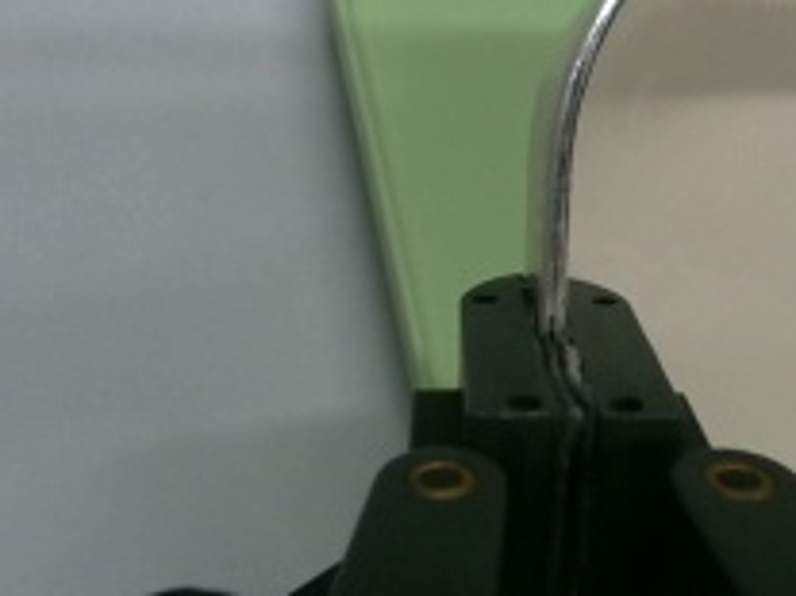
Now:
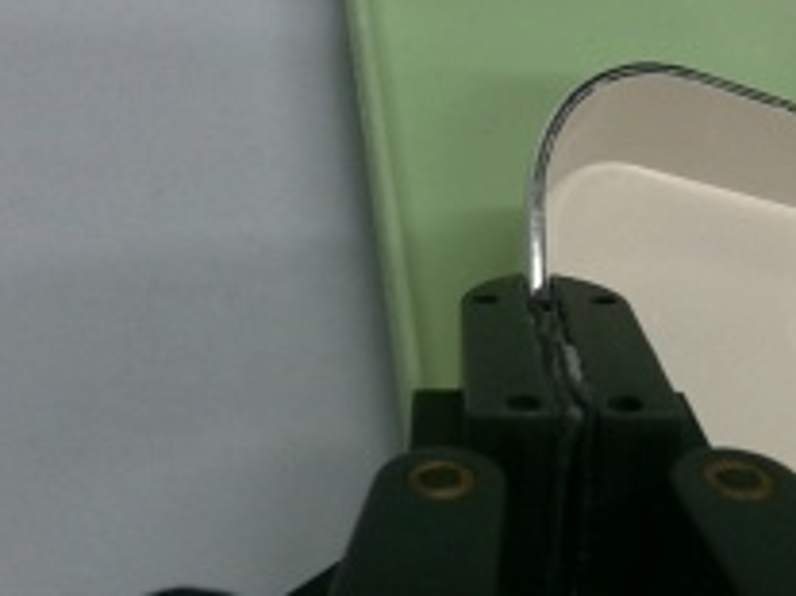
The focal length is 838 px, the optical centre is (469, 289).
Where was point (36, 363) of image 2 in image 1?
[127, 323]
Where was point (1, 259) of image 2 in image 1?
[94, 249]
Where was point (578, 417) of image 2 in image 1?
on the gripper
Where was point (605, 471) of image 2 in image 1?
on the gripper
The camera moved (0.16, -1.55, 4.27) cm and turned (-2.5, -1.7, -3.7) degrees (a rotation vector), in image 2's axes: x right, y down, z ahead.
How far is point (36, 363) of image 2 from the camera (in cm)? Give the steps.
In image 1: (127, 323)
Lens distortion: small
With the camera's turn undone = (127, 323) rotated by (2.5, 1.7, 3.7) degrees = (155, 265)
Shift in x = 155 − 36 = 119 px
Pixels from centre = 155 − 469 = -314 px
Depth = (focal length × move right − pixels from centre × move ahead) ÷ shift = (838 × 0.16 − (-314) × 4.27) ÷ 119 = (134.08 − (-1340.78)) ÷ 119 = 1474.86 ÷ 119 = 12.4 cm
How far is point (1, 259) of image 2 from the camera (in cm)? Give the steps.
In image 1: (94, 249)
Lens distortion: small
With the camera's turn undone = (94, 249) rotated by (2.5, 1.7, 3.7) degrees = (127, 190)
Shift in x = 127 − 1 = 126 px
Pixels from centre = 127 − 469 = -342 px
Depth = (focal length × move right − pixels from centre × move ahead) ÷ shift = (838 × 0.16 − (-342) × 4.27) ÷ 126 = (134.08 − (-1460.34)) ÷ 126 = 1594.42 ÷ 126 = 12.7 cm
